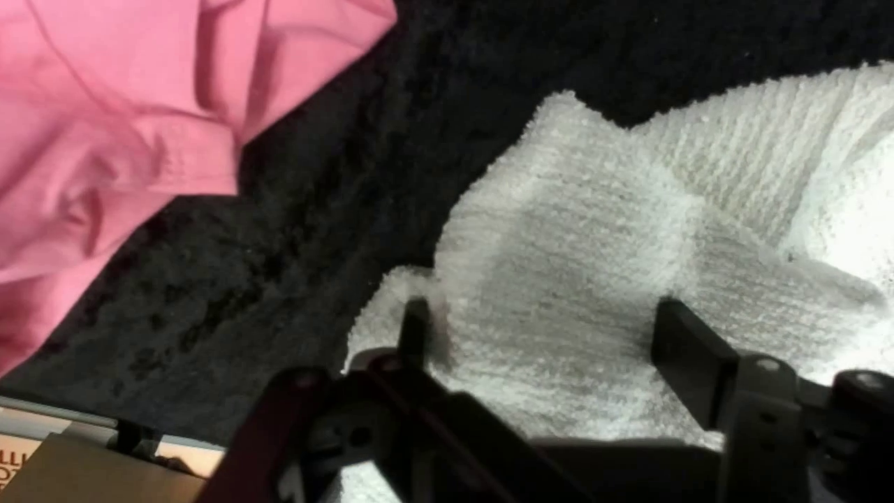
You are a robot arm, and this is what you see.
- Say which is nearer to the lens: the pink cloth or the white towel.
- the pink cloth
